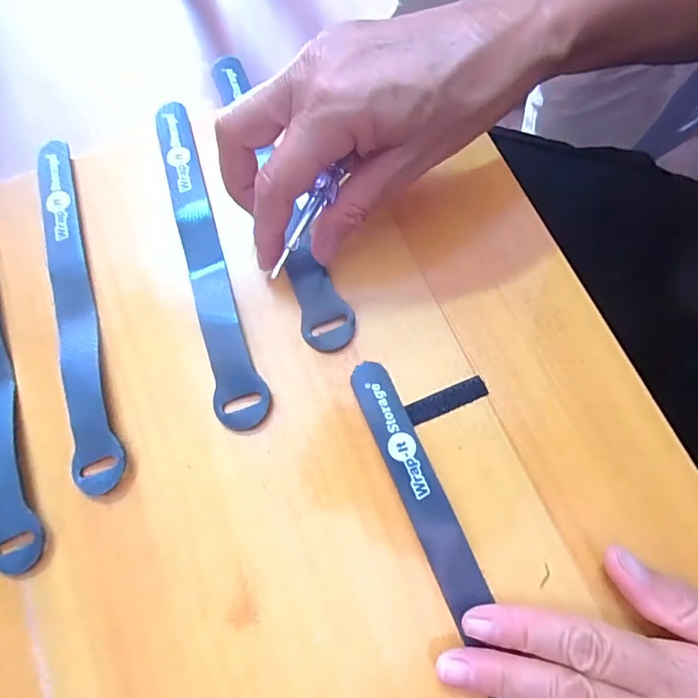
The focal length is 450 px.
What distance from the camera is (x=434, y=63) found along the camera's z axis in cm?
17.1

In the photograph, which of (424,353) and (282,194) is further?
(424,353)

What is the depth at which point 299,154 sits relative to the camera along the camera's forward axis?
0.601 ft

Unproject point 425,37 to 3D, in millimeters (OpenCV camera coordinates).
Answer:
(29, -119, 173)

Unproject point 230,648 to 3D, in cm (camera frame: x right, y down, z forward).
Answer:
(-4.9, 12.4, 18.8)

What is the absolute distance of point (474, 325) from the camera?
232 mm

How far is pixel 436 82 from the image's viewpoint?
0.171 m

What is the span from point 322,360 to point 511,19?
0.161m

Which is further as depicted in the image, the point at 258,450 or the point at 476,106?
the point at 258,450

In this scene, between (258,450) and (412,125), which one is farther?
(258,450)

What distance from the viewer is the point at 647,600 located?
0.178 meters

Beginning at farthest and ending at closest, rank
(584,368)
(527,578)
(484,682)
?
(584,368) > (527,578) > (484,682)

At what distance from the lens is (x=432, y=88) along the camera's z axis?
0.564 ft

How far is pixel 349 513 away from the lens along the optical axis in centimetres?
20.5

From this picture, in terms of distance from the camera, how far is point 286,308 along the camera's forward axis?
235 millimetres

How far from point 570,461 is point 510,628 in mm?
78

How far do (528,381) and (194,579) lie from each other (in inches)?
7.06

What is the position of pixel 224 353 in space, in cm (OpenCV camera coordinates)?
(-6.1, 0.2, 22.3)

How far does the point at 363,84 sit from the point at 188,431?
168mm

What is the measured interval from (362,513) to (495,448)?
2.76 inches

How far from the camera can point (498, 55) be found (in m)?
0.172

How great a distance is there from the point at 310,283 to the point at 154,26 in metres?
1.117

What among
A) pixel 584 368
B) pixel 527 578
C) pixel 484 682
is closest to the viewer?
pixel 484 682
